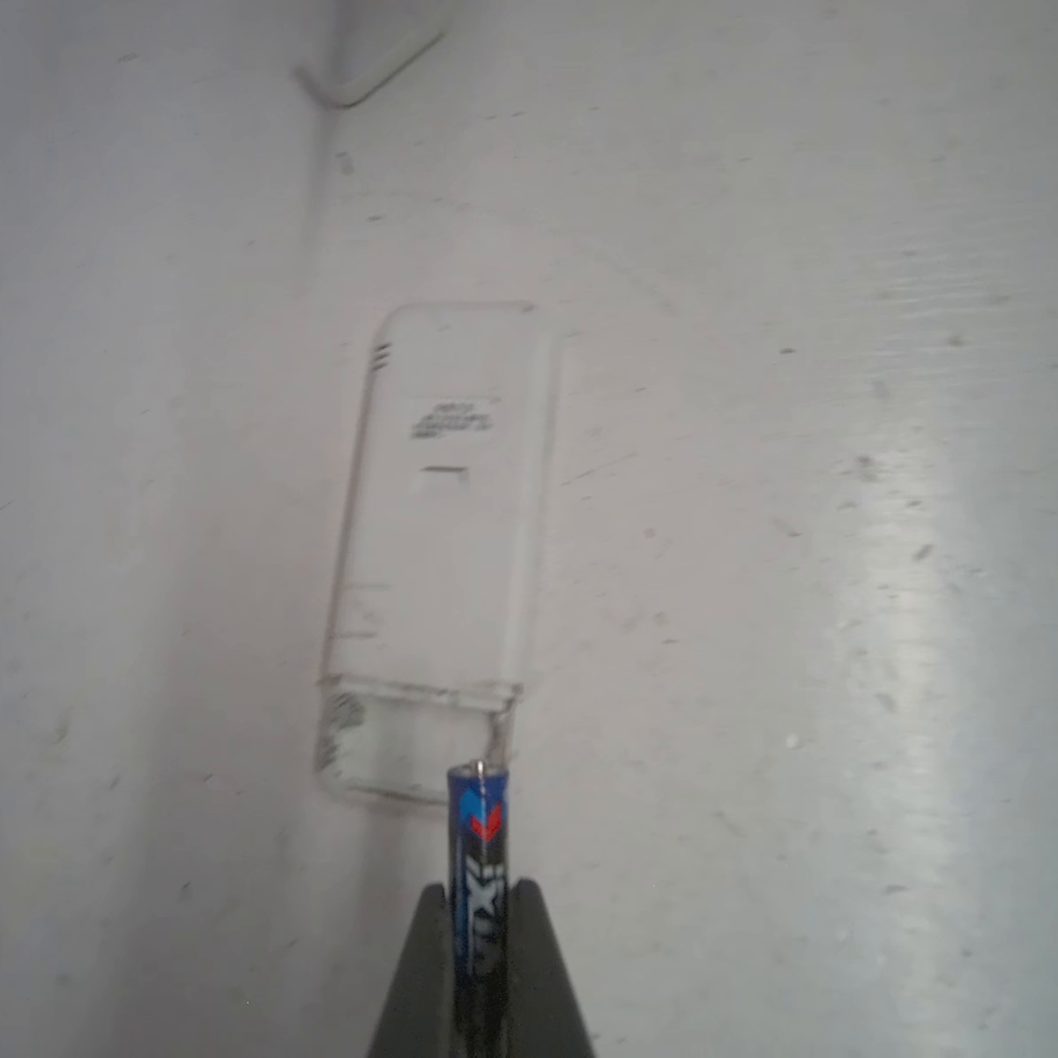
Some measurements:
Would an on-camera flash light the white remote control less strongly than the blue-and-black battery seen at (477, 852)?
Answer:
yes
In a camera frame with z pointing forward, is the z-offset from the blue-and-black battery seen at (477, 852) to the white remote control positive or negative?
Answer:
positive
